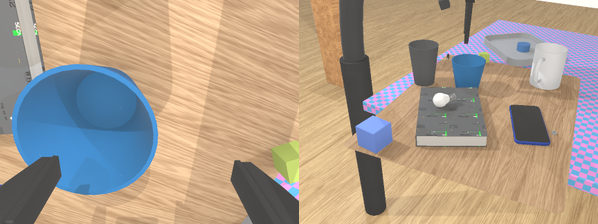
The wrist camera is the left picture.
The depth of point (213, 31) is 19.3 cm.
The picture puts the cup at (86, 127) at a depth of 20.9 cm.
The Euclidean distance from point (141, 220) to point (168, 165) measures 8.4 cm.
